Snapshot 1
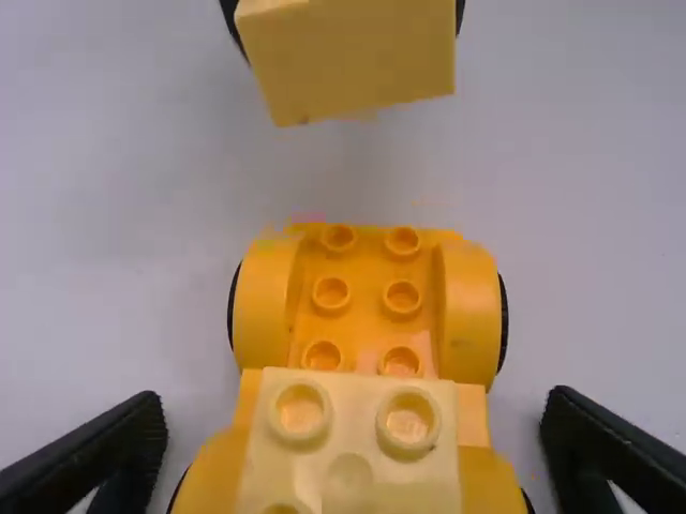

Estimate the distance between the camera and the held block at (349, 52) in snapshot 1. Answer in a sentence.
Measured from the camera, the held block at (349, 52) in snapshot 1 is 7.3 cm away.

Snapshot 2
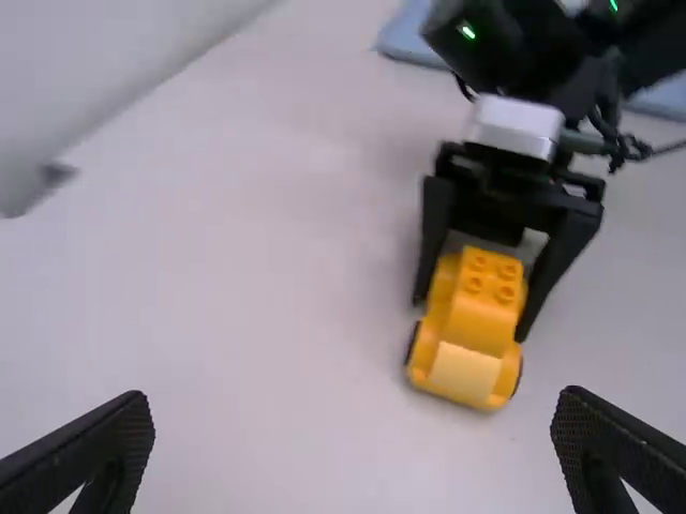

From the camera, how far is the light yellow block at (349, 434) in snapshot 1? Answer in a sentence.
The camera sees the light yellow block at (349, 434) in snapshot 1 at a depth of 6.5 cm.

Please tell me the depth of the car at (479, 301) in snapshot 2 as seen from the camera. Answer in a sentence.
Looking through the camera, the car at (479, 301) in snapshot 2 is about 21.8 cm away.

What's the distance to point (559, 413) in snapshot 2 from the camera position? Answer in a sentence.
The estimated depth of point (559, 413) in snapshot 2 from the camera is 9.3 cm.

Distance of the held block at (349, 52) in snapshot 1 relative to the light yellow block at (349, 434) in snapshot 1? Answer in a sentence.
The segment joining the light yellow block at (349, 434) in snapshot 1 and the held block at (349, 52) in snapshot 1 has a length of 6.4 cm.

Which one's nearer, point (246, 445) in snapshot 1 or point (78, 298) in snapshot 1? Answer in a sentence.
When point (246, 445) in snapshot 1 and point (78, 298) in snapshot 1 are compared by distance to the camera, the closer is point (246, 445) in snapshot 1.

